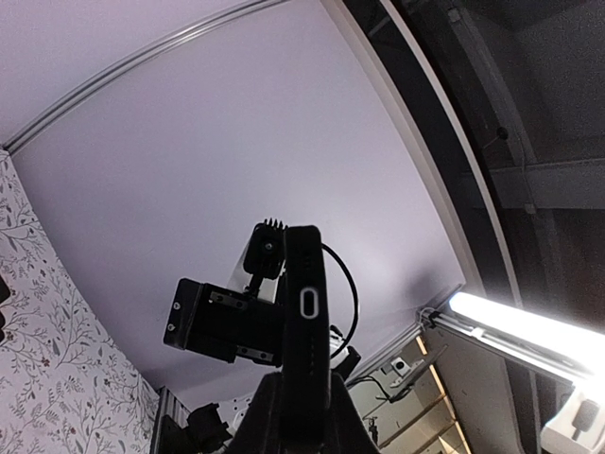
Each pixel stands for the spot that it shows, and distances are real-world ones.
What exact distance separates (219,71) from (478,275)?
3.019 meters

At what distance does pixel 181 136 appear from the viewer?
0.714m

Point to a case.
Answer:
[304,284]

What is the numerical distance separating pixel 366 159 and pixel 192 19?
59.0cm

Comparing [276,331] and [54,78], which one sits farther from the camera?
[54,78]

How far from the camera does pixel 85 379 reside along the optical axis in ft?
1.438

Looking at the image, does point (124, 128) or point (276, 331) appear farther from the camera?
point (124, 128)

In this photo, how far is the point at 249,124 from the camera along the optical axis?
29.89 inches

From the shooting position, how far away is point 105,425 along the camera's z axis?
403 mm

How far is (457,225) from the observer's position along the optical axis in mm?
2721

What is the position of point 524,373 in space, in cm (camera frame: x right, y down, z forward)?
(256.2, 171.4, 279.3)

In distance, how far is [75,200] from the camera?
2.107ft

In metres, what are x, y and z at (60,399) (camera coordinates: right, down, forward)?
(-0.362, 0.266, 0.342)

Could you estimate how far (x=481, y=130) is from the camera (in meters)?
2.240

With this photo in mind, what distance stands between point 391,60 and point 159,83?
7.504ft

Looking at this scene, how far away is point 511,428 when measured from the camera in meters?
3.290

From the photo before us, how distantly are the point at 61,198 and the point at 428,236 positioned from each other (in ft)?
3.321

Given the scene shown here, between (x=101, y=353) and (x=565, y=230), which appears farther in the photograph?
(x=565, y=230)
